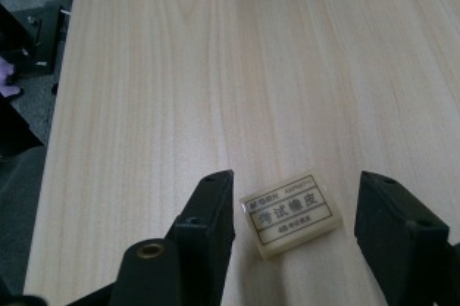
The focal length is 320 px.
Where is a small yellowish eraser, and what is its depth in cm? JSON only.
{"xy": [291, 212], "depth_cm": 11.6}
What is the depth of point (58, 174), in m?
0.143
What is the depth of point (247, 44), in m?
0.166
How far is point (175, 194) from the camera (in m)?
0.136
